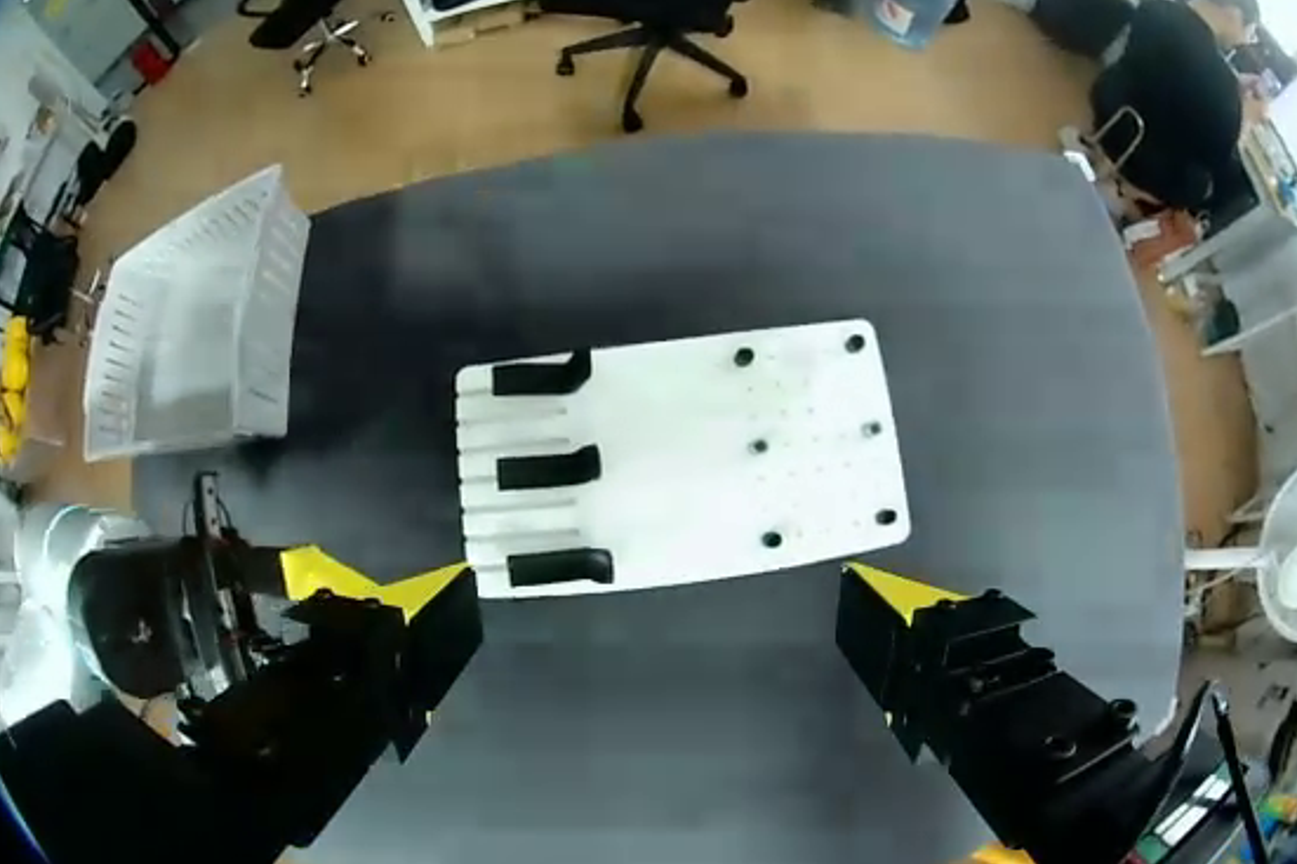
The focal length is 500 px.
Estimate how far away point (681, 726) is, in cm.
28.3
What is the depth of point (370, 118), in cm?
129.9
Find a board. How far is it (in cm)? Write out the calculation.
Location: (728, 443)
Edge pixels: (664, 343), (694, 583)
Size in the image = √((694 − 664)² + (583 − 343)²) = 242 px
Actual size ≈ 15.9 cm
Distance = focal length × actual size ÷ size in the image = 500 × 15.9 ÷ 242 = 32.9 cm
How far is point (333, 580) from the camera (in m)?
0.16
